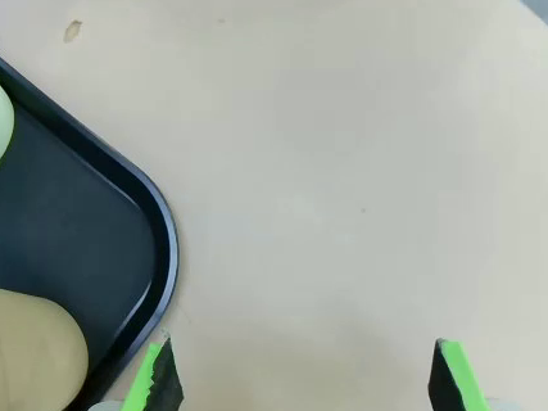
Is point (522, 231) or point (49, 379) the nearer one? point (49, 379)
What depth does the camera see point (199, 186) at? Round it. 26 centimeters
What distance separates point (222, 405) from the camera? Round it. 23 centimeters
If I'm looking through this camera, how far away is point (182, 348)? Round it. 24 centimeters
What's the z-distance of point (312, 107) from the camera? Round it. 27 centimeters
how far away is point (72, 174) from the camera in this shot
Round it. 25 centimeters
